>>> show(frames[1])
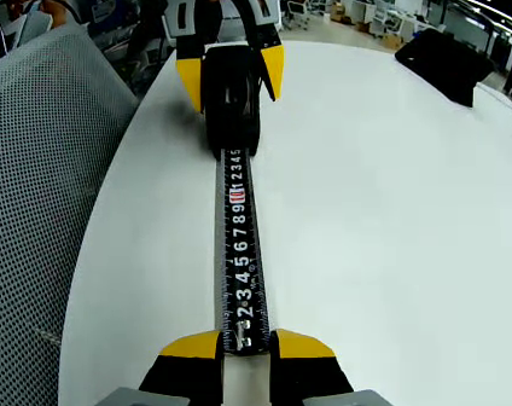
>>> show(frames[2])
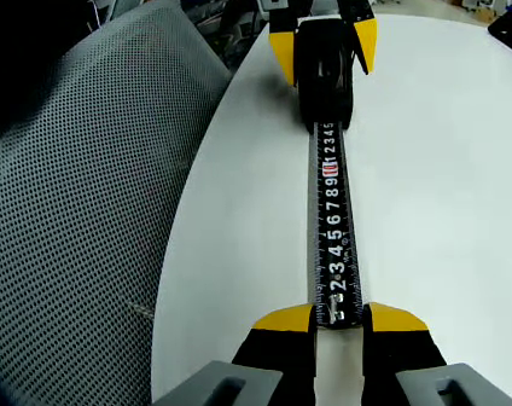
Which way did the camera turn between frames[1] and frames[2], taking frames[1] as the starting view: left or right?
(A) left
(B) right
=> (A) left
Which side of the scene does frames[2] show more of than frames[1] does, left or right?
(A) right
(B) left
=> (B) left
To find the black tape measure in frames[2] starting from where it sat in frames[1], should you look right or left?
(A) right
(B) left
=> (A) right
